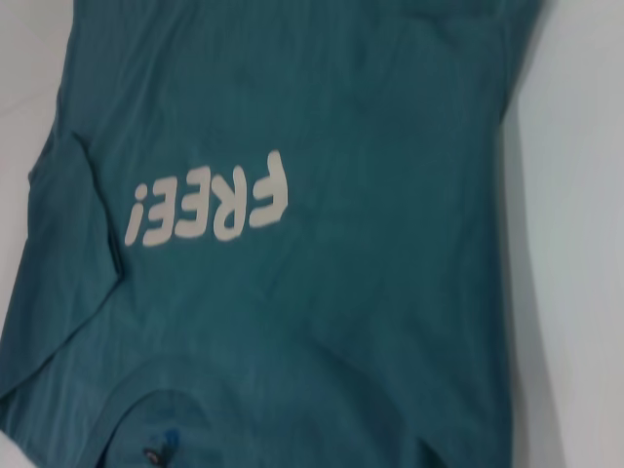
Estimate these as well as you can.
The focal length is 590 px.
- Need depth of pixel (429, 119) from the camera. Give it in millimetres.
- 318 mm
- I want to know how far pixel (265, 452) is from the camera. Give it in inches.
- 13.3 in
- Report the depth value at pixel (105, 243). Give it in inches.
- 19.6 in
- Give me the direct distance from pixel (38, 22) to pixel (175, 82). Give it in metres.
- 0.351 m
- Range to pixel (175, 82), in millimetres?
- 494 mm
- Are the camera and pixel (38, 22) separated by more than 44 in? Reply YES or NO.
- NO
